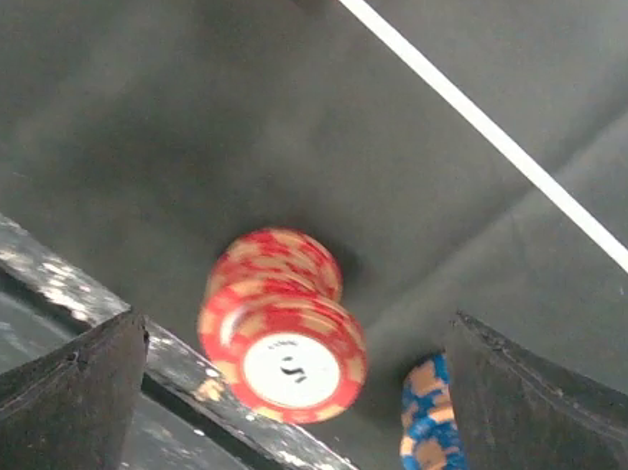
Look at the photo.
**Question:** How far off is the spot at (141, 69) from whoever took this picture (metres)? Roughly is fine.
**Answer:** 0.17

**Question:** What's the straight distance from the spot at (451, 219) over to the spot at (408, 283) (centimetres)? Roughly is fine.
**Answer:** 3

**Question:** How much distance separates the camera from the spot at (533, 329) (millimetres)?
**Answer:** 196

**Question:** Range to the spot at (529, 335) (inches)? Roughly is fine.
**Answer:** 8

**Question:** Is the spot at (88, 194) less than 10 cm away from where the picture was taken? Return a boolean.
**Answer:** false

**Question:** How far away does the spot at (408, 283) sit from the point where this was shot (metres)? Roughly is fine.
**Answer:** 0.19

